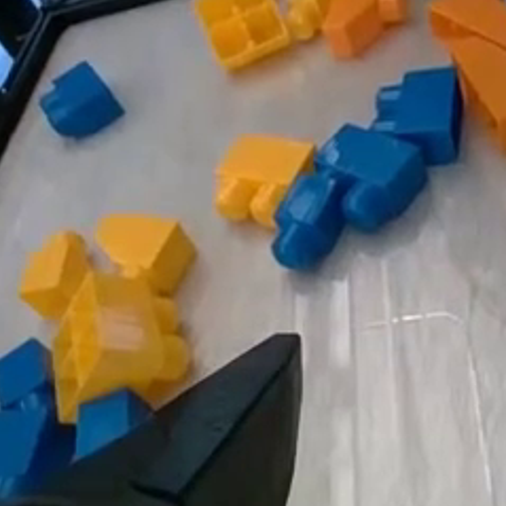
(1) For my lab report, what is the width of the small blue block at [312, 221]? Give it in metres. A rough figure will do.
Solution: My estimate is 0.04 m.
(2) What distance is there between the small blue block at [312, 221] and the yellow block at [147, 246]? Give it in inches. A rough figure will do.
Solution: It's about 4 in.
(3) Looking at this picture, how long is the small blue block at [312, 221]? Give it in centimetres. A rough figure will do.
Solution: close to 6 cm
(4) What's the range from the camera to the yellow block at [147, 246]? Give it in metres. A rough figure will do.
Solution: 0.45 m or so.
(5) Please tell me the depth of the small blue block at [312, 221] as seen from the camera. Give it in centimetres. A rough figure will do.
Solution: The depth is 42 cm.
